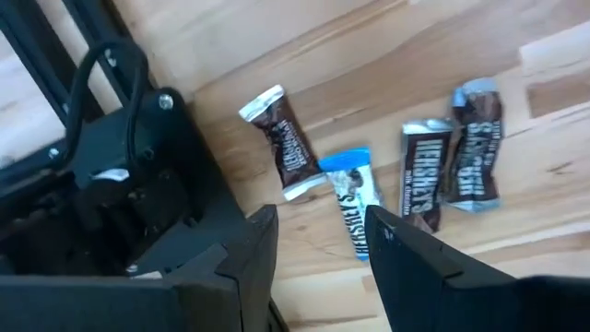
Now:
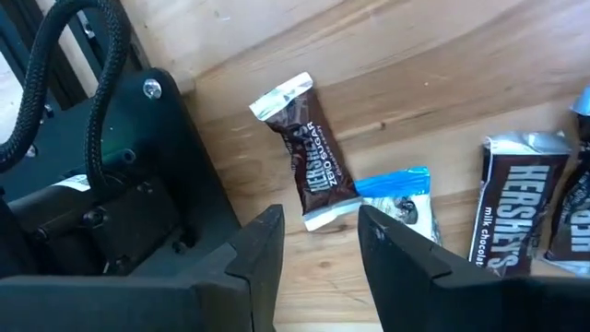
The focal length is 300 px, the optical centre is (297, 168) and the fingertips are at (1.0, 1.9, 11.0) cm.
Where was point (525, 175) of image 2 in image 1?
[427, 147]
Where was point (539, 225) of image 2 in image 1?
[442, 180]
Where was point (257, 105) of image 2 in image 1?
[244, 110]
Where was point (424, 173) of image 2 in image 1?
[365, 151]
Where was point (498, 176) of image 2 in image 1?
[411, 149]
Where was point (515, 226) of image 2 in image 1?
[426, 182]
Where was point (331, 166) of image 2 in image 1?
[301, 150]
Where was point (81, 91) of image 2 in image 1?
[99, 106]
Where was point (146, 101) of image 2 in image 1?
[160, 112]
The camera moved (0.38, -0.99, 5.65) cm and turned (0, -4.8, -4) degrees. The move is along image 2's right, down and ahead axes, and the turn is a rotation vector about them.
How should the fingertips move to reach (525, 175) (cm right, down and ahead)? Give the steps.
In image 1: (427, 147)
Lens distortion: small
Corrected for the turn = (427, 147) rotated by (0, 4.8, 4) degrees = (459, 157)
Shift in x = 459 - 525 = -66 px
Pixels from centre = 459 - 297 = 162 px
Depth = (focal length * move right - pixels from centre * move ahead) / shift = (300 * 0.38 - 162 * 5.65) / (-66) = (114 - 915.3) / (-66) = -801.3 / (-66) = 12.1 cm
Right of the camera ~ 9.4 cm
Down from the camera ~ 0.3 cm
Offset = (right, down, depth) - fingertips = (9.4, 0.3, 12.1) - (1.0, 1.9, 11.0) = (8.4, -1.6, 1.1) cm
If I closed now, would that point be between the fingertips? no
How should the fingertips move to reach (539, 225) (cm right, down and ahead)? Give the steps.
In image 1: (442, 180)
Lens distortion: small
Corrected for the turn = (442, 180) rotated by (0, 4.8, 4) degrees = (473, 192)
Shift in x = 473 - 539 = -66 px
Pixels from centre = 473 - 297 = 176 px
Depth = (focal length * move right - pixels from centre * move ahead) / shift = (300 * 0.38 - 176 * 5.65) / (-66) = (114 - 994.4) / (-66) = -880.4 / (-66) = 13.3 cm
Right of the camera ~ 10.9 cm
Down from the camera ~ 2.6 cm
Offset = (right, down, depth) - fingertips = (10.9, 2.6, 13.3) - (1.0, 1.9, 11.0) = (9.9, 0.7, 2.3) cm
If I closed now, would that point be between the fingertips? no
